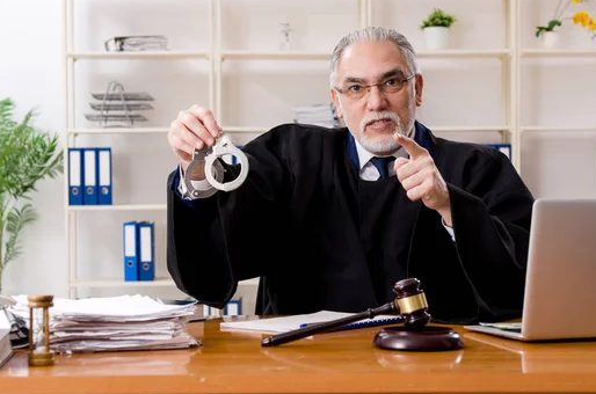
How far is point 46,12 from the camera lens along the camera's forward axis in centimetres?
468

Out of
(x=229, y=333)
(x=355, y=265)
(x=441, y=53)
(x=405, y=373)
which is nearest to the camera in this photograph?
(x=405, y=373)

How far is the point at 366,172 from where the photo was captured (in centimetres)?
229

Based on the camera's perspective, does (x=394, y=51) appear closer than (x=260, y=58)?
Yes

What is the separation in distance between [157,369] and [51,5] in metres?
3.89

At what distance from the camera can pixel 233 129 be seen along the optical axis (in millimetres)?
4320

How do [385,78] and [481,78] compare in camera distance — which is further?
[481,78]

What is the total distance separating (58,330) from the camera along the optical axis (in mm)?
1360

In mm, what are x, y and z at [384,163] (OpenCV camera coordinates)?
(228, -87, 2280)

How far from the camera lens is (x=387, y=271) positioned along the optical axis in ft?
7.02

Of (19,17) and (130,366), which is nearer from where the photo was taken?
(130,366)

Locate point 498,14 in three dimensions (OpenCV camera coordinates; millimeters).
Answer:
(1109, -1012, 4801)

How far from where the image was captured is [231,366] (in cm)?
122

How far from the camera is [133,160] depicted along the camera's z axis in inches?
186

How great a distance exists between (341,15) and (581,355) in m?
3.66

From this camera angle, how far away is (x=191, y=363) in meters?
1.25

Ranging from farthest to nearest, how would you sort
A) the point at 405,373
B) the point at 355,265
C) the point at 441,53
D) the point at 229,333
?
the point at 441,53 > the point at 355,265 > the point at 229,333 > the point at 405,373

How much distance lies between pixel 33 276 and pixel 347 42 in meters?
2.92

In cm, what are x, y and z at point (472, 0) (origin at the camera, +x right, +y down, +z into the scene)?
(97, -109, 479)

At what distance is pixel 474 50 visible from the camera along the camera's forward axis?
4437 millimetres

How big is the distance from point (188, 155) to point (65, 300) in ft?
1.47

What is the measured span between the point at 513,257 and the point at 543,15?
330cm

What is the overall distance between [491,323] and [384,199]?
0.57m
